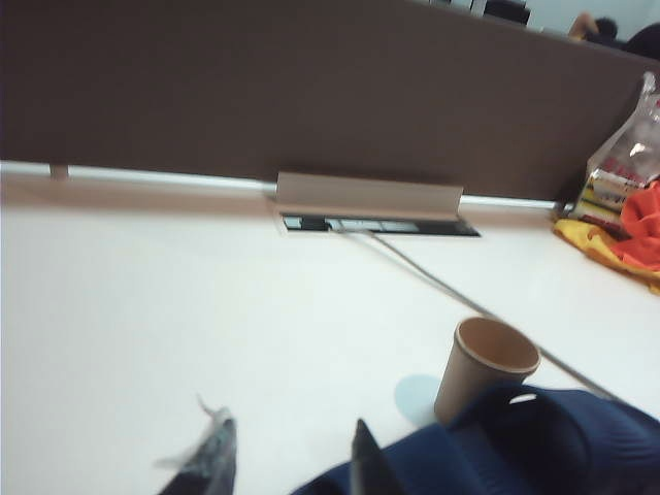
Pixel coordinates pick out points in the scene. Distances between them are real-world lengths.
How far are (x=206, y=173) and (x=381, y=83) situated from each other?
0.317 m

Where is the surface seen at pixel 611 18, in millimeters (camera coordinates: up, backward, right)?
(1599, -3243, 1884)

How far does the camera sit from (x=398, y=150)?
840 mm

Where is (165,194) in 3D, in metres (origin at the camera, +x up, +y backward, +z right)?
(0.084, -0.727, -0.268)

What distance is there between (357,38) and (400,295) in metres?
0.388

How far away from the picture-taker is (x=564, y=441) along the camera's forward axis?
387 mm

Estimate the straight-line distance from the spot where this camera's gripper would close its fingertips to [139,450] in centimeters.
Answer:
32.6

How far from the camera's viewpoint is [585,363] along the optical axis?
0.599 meters

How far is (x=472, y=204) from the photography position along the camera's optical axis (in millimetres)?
997

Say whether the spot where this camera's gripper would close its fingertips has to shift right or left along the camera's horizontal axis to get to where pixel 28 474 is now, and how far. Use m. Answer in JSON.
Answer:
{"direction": "left", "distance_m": 0.208}

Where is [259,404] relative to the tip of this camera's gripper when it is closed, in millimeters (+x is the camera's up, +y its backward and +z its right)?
(-104, -330, -63)

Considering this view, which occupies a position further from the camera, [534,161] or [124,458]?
[534,161]

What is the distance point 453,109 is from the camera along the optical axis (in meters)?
0.823

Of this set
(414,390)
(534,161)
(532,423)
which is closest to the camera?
(532,423)

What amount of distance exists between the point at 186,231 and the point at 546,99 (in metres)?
0.683

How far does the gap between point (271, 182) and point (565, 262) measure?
54.6cm

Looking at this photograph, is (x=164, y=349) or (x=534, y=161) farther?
(x=534, y=161)

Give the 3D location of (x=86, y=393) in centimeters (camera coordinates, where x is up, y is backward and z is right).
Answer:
(-12.1, -39.5, -21.2)

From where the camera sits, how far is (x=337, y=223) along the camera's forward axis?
77.8 centimetres

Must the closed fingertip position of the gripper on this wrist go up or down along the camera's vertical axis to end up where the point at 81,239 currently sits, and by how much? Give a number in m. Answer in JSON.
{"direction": "up", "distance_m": 0.049}

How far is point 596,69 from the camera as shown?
0.864 metres

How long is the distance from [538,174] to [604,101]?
17.8cm

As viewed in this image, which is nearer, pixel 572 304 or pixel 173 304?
pixel 173 304

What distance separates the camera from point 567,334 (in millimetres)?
648

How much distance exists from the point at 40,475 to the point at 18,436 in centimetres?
4.1

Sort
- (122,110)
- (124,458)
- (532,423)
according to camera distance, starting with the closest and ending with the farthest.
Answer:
(124,458) < (532,423) < (122,110)

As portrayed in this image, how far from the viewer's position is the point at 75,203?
644mm
